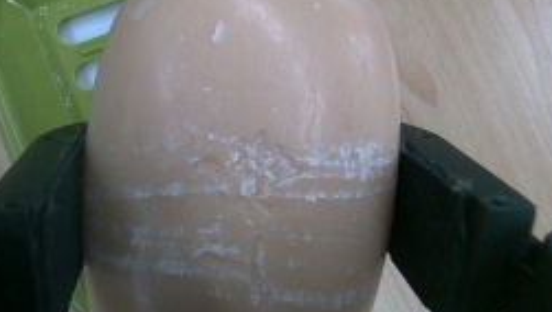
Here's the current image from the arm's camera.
What depth does the camera see the green dish at x=38, y=1 at? Measure in cm.
15.7 cm

What depth does the camera see the soap bar at x=240, y=176 at? Measure in cm.
7.7 cm

What depth does the camera see the spot at pixel x=383, y=198 at? Measure in cm.
8.9 cm

What depth does the camera see the spot at pixel x=53, y=271 at? Measure in cm.
6.9 cm

